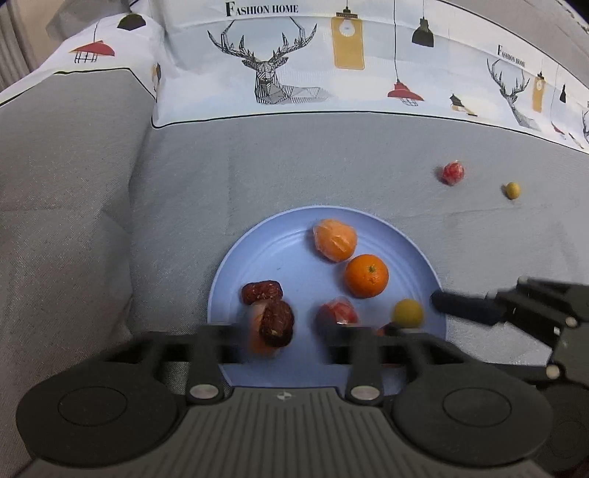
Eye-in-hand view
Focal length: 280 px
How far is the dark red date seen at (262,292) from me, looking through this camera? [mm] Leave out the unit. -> 208
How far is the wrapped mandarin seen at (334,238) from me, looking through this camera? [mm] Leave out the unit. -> 229
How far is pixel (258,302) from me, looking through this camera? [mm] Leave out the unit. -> 198
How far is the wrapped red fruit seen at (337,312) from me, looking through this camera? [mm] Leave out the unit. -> 197
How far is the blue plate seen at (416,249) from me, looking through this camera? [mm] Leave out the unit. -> 229
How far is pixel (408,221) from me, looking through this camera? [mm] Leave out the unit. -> 276
